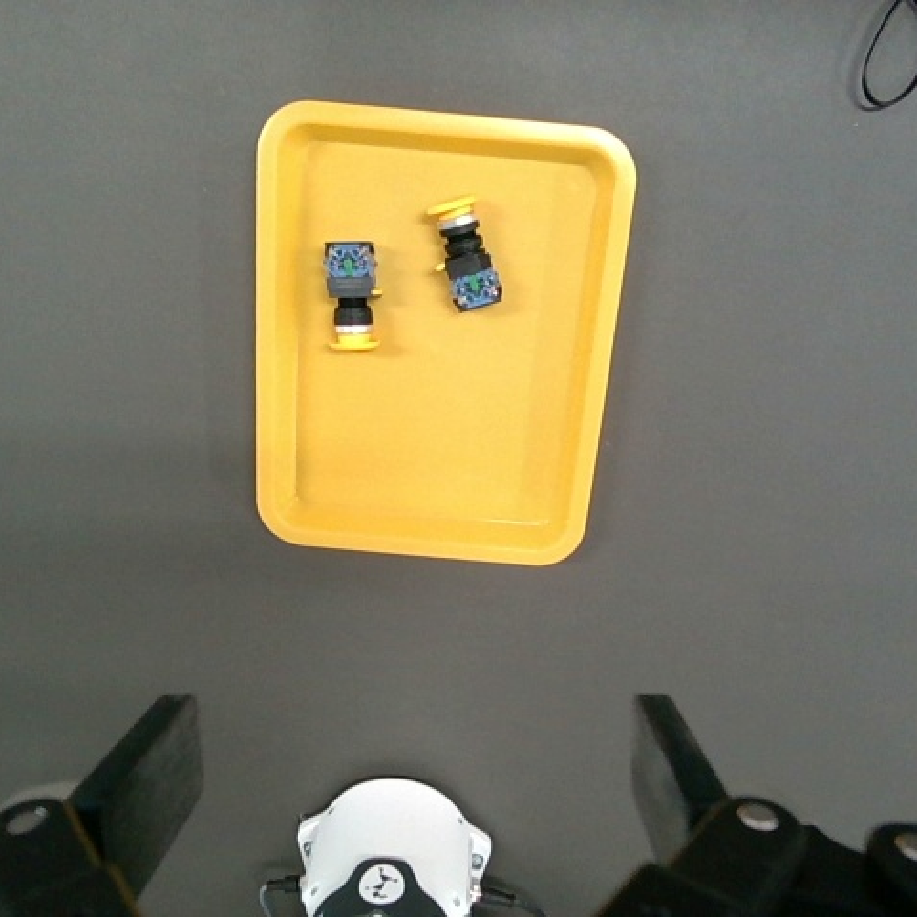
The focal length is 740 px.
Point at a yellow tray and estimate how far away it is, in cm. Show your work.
Location: (447, 440)
Opposite edges: (412, 552), (451, 114)
Size in the image = sqrt((451 - 412)^2 + (552 - 114)^2) = 440 px
Actual size ≈ 33.3 cm
Depth = focal length * actual size / size in the image = 740 * 33.3 / 440 = 56.0 cm
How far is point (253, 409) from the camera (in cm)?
60.3
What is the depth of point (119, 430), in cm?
61.2
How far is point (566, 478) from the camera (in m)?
0.601
